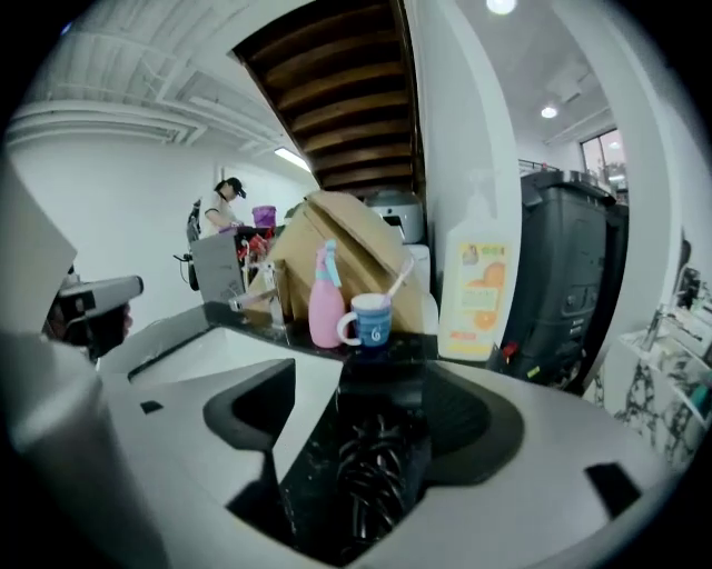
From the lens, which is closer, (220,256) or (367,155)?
(220,256)

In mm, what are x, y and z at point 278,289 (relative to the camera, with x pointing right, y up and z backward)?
(-184, -17, -370)

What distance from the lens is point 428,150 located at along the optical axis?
140.3 cm

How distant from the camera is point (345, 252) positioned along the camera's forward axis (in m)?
0.33

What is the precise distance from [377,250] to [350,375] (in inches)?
8.72

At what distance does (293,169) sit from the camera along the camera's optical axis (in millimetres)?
3057

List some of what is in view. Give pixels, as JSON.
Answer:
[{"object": "hair dryer", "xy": [383, 386]}]

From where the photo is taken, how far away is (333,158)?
1.72 meters

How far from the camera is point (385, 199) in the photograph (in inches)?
47.69

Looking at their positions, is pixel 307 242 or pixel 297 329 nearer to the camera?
pixel 307 242

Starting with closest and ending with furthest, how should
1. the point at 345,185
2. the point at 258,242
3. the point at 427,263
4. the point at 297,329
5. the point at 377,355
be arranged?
1. the point at 377,355
2. the point at 297,329
3. the point at 258,242
4. the point at 427,263
5. the point at 345,185

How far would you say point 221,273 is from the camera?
696 millimetres

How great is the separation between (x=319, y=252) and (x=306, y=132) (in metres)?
1.92

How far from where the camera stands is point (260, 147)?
201.0cm

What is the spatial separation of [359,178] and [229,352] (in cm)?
222.3

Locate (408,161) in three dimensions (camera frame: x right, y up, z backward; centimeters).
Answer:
(60.1, 142.1, -168.6)

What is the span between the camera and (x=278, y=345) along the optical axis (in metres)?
0.34

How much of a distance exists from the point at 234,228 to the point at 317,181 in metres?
1.75
